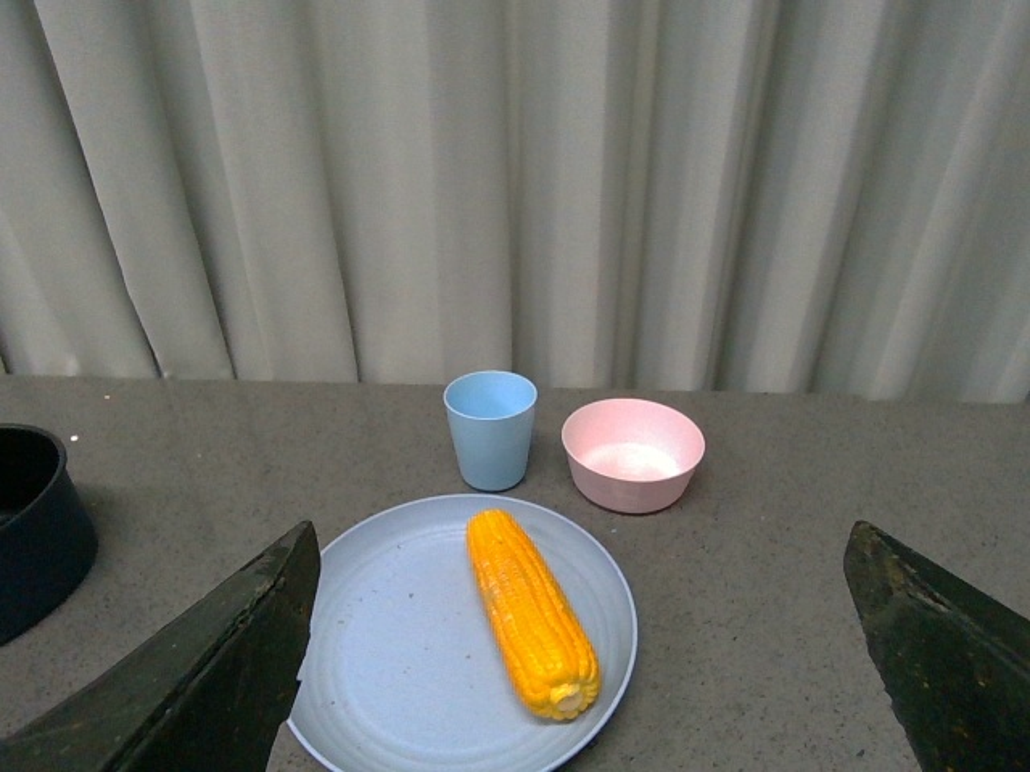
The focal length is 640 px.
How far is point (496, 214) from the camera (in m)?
0.601
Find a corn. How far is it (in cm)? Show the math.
Pixel: (544, 647)
Edges: (493, 628), (566, 599)
Apparent span = sqrt((566 - 493)^2 + (628 - 599)^2) = 79 px
True span ≈ 4.7 cm
Distance = focal length * true span / apparent span = 640 * 4.7 / 79 = 38.1 cm
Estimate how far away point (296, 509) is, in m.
0.532
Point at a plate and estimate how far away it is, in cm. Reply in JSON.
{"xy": [406, 690], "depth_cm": 38.5}
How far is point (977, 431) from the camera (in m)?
0.630
